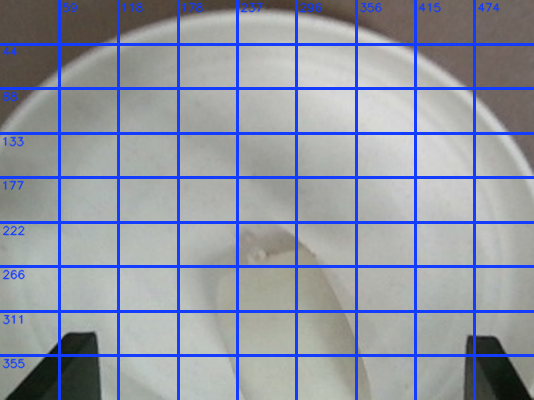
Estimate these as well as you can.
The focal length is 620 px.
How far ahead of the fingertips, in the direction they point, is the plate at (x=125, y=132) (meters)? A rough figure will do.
0.04

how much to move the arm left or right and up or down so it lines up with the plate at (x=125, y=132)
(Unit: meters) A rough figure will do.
left by 0.05, up by 0.06

